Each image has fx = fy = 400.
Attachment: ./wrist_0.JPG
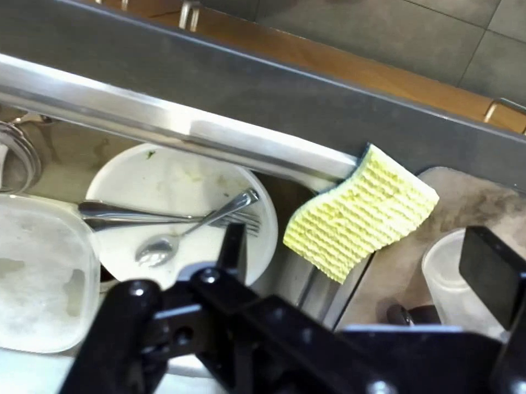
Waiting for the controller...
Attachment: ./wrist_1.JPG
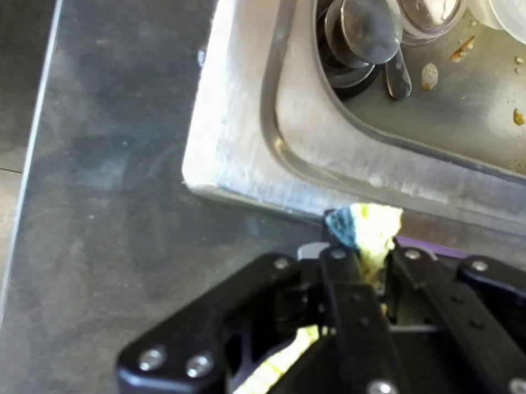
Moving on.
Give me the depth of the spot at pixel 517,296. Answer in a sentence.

The z-distance from the camera to the spot at pixel 517,296 is 4.1 inches.

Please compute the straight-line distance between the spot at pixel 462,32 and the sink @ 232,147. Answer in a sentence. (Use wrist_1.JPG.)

The actual distance between the spot at pixel 462,32 and the sink @ 232,147 is close to 10.5 inches.

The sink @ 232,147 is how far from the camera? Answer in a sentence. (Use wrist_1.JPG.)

The sink @ 232,147 lies at roughly 5.9 inches from the camera.

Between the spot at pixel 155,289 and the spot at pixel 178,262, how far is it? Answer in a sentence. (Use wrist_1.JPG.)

The distance from the spot at pixel 178,262 to the spot at pixel 155,289 is 0.6 inches.

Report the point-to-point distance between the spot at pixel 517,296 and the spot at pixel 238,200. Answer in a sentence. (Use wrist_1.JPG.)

The real-world distance between the spot at pixel 517,296 and the spot at pixel 238,200 is approximately 3.8 inches.

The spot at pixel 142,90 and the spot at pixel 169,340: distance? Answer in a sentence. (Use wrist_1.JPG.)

The real-world distance between the spot at pixel 142,90 and the spot at pixel 169,340 is approximately 3.5 inches.

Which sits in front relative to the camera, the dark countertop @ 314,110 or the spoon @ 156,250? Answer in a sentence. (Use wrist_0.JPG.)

Between the dark countertop @ 314,110 and the spoon @ 156,250, the lens is nearest to the dark countertop.

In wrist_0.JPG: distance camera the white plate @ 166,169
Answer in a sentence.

From where the picture was taken, the white plate @ 166,169 is about 17.5 inches away.

